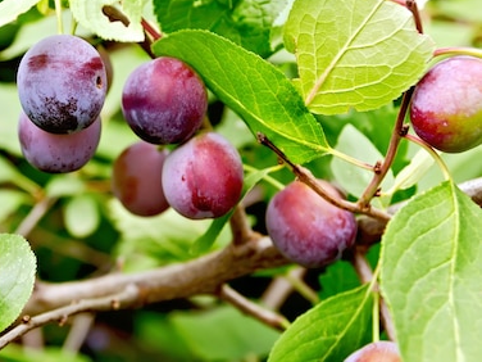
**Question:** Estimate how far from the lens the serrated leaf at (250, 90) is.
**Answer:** Close to 42.3 centimeters.

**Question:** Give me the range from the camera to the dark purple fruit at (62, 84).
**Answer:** 41.6 centimeters or so.

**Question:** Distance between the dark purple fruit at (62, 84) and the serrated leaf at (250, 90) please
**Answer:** It comes to 6.2 centimeters.

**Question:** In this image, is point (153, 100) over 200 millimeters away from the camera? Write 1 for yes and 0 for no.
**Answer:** 1

